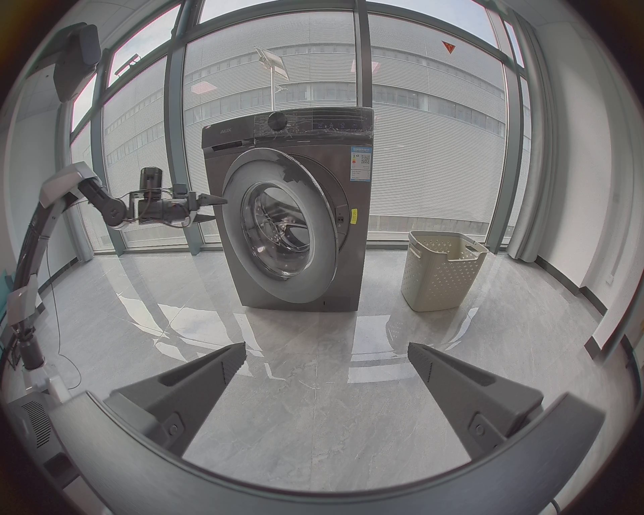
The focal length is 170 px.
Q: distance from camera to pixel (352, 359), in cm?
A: Estimated at 60.5 cm.
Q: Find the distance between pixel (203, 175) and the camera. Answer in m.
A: That's 1.199 m.
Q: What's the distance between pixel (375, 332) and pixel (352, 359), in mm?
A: About 176 mm, straight-line.
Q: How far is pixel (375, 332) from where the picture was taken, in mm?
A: About 715 mm from the camera.
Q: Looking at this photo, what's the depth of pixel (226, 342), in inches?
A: Its depth is about 25.8 in.
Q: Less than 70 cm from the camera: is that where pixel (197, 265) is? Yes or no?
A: No
